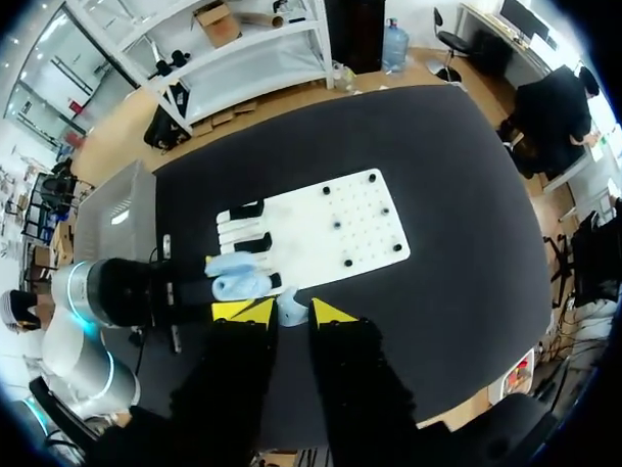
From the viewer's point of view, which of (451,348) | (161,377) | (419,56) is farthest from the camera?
(419,56)

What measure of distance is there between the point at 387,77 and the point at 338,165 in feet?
5.111

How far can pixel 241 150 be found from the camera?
1.307 ft

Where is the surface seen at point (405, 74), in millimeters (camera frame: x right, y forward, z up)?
(813, 1298, 1302)

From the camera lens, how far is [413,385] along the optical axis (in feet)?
0.873

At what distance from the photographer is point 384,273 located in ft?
1.036

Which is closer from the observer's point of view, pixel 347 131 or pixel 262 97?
pixel 347 131

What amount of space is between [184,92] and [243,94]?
652 mm

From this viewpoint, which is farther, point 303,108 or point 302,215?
point 303,108

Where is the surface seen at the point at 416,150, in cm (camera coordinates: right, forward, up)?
(20.2, 35.5, 15.4)

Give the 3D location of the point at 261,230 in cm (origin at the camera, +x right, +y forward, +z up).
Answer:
(-8.0, 34.7, 0.5)

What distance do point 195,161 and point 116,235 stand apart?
320 millimetres

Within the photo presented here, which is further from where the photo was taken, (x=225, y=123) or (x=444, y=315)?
(x=225, y=123)

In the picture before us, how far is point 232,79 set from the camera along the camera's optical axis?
129.3 cm

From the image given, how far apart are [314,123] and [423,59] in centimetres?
200.7

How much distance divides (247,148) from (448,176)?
397 mm

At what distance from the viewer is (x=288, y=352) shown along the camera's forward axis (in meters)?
0.305

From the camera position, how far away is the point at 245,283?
179 millimetres

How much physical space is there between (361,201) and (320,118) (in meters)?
0.200

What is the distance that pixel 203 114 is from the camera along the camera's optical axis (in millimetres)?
1274

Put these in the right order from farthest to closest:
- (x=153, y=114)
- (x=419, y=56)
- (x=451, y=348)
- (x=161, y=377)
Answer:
(x=153, y=114) > (x=419, y=56) > (x=161, y=377) > (x=451, y=348)

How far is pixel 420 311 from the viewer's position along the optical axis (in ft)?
0.968

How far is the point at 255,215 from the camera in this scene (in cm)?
34.0
